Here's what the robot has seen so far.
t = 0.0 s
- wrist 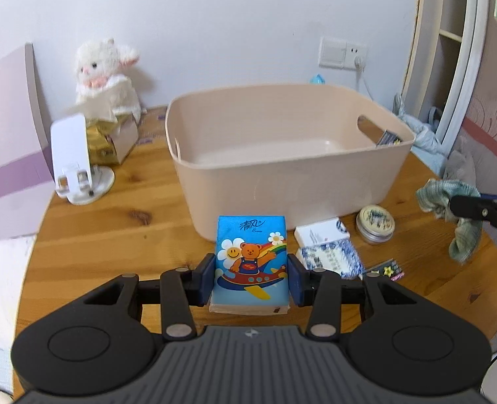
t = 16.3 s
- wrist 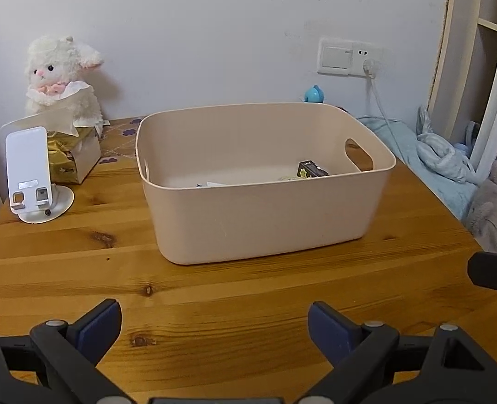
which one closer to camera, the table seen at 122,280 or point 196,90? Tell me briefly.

The table seen at 122,280, by the look of it.

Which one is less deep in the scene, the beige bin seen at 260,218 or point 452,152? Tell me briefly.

The beige bin seen at 260,218, I think.

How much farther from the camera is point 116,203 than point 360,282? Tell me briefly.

3.8 in behind.

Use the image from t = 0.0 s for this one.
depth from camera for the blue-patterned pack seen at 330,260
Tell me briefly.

Maybe 9.5 in.

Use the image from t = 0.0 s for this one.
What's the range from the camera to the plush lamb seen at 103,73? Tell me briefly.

Estimated at 15.8 in.

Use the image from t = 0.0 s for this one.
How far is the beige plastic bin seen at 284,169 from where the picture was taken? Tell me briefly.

8.2 in from the camera.

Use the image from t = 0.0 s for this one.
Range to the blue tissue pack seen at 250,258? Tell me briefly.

5.7 in from the camera.

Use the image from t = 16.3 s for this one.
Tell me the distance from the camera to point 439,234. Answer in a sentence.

I'd estimate 18.5 in.

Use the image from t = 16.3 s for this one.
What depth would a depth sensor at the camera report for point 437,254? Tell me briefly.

Close to 17.0 in.

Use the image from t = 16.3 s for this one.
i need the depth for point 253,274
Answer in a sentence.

I'd estimate 15.4 in.

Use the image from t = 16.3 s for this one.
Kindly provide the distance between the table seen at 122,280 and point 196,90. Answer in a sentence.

They're about 20.1 in apart.

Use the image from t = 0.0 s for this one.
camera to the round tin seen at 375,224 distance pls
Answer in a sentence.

The depth is 11.0 in.

